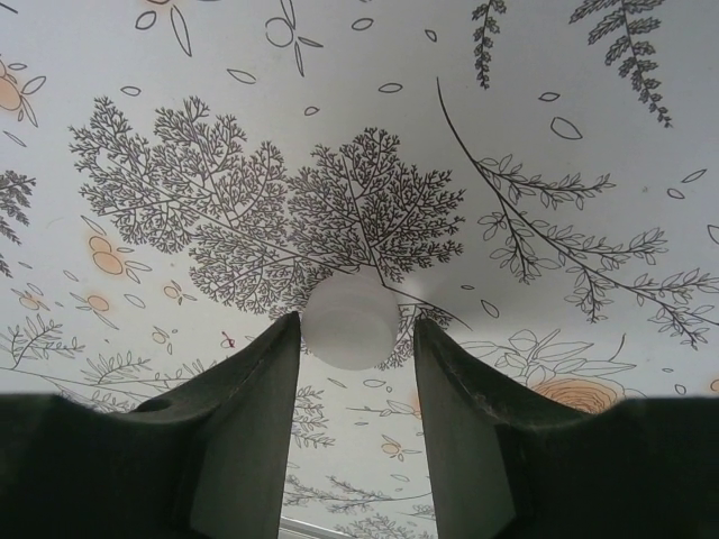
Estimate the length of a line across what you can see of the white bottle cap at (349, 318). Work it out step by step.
True span: about 3.3 cm
Opposite edges: (343, 273), (358, 370)
Apparent span = sqrt((358 - 343)^2 + (370 - 273)^2) = 98 px
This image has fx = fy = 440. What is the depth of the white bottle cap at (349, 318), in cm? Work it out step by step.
Depth = focal length * true span / apparent span = 440 * 3.3 / 98 = 14.8 cm
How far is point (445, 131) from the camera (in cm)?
11.2
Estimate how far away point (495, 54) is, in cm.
10.0
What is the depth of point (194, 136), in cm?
12.4
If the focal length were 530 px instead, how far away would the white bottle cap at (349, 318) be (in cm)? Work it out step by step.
Depth = focal length * true span / apparent span = 530 * 3.3 / 98 = 17.8 cm
